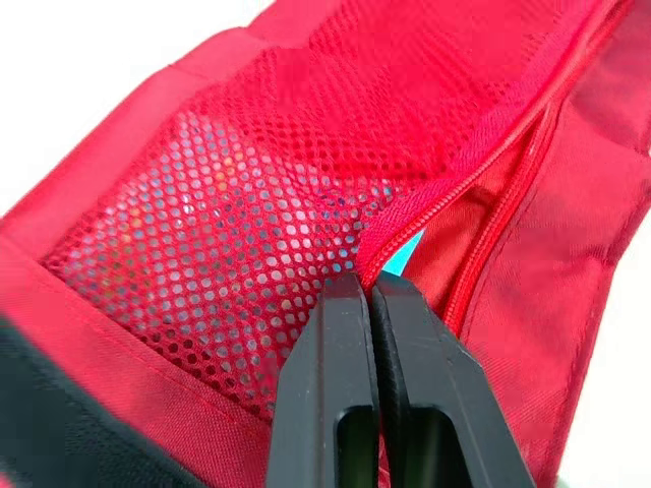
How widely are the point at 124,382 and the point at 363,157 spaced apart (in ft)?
0.281

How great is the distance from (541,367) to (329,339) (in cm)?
6.5

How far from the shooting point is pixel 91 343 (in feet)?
0.318

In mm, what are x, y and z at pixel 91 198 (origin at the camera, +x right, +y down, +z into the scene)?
(-68, -13, 114)

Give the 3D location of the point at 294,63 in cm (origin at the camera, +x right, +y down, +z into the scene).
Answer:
(-1.2, -6.6, 14.6)

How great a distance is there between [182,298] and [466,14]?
0.143m

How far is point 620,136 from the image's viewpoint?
13.4 centimetres

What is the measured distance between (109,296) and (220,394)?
39 millimetres

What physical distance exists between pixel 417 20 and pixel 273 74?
60 mm

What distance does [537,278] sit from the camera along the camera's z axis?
10.8 cm

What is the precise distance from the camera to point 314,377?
61mm

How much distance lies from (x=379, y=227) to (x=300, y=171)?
30mm

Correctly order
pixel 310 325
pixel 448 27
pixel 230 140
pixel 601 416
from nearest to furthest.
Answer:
1. pixel 310 325
2. pixel 601 416
3. pixel 230 140
4. pixel 448 27

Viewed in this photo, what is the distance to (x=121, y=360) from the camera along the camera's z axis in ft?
0.312

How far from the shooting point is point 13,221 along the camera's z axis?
0.370 feet

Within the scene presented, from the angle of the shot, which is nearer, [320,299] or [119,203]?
[320,299]

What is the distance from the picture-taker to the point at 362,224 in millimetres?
109

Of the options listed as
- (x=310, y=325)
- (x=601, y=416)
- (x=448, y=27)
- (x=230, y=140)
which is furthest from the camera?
(x=448, y=27)

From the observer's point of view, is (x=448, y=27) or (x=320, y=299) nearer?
(x=320, y=299)

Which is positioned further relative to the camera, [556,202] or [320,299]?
[556,202]

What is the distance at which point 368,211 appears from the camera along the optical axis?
4.34 inches

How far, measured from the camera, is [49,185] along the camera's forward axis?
0.390ft

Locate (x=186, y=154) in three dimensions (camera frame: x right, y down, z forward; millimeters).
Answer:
(-41, -27, 118)
